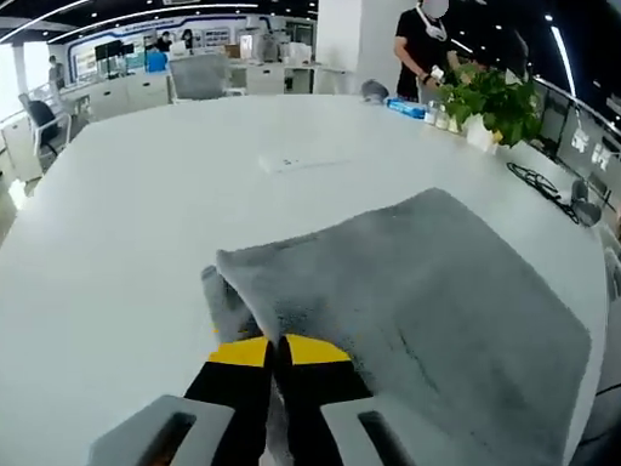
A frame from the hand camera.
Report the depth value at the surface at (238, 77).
2.286 m
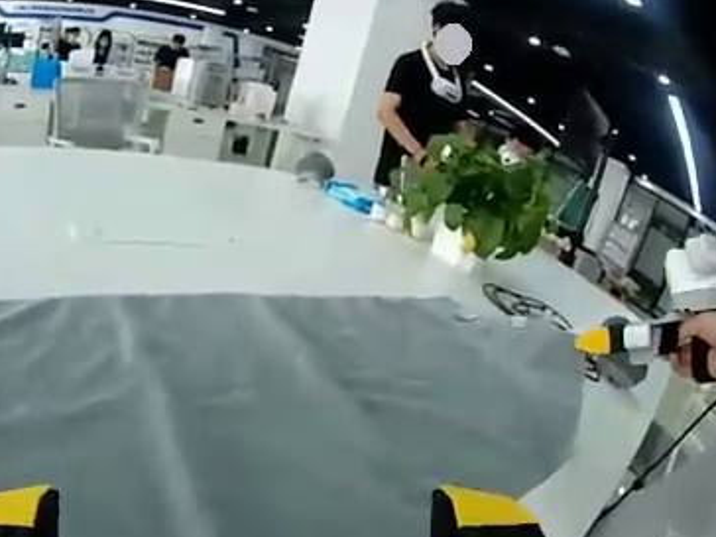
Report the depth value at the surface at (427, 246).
1.031 m
